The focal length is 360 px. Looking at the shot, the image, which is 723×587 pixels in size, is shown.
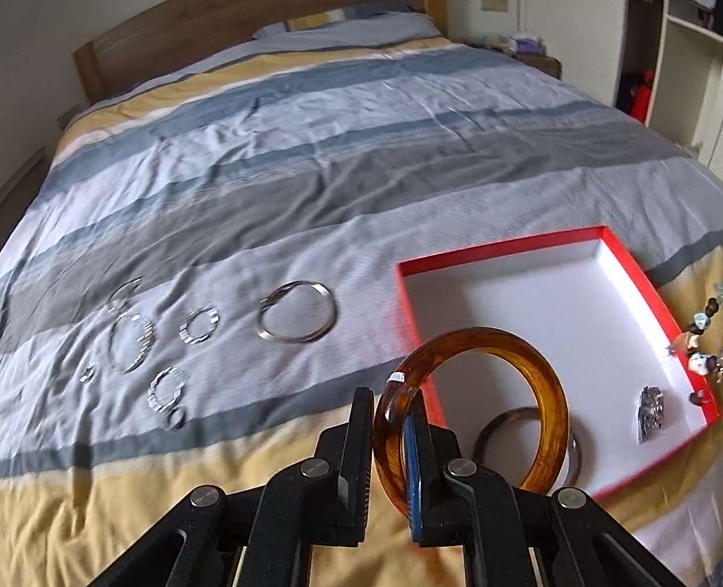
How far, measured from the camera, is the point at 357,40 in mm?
1181

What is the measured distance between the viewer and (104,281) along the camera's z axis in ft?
1.27

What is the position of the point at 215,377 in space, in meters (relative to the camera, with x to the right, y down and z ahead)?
(-0.121, 0.068, 0.271)

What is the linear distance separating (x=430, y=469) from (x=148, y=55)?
1940 millimetres

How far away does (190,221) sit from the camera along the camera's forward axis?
1.435 ft

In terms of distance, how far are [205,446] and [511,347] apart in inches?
8.90

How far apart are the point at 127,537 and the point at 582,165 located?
2.148 ft

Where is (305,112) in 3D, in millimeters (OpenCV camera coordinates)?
(-125, -387, 685)

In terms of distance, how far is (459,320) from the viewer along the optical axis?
0.913 feet

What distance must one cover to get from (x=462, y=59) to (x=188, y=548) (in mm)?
1219

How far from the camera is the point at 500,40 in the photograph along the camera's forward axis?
153.7 cm

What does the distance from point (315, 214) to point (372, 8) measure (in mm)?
1485

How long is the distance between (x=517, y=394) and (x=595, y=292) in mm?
132

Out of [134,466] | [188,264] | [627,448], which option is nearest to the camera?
[627,448]

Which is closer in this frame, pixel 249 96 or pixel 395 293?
pixel 395 293

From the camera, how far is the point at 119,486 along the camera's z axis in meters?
0.21

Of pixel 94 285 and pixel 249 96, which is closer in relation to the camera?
pixel 94 285

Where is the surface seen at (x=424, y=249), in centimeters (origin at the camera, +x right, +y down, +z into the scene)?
(6.1, -4.2, 33.9)

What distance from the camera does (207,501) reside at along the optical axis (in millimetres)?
60

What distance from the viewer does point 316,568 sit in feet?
0.53

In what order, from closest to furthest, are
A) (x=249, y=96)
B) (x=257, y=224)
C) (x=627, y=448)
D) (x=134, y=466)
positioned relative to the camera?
(x=627, y=448) < (x=134, y=466) < (x=257, y=224) < (x=249, y=96)

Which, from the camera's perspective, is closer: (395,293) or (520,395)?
(520,395)

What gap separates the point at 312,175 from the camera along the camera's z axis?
0.47 m
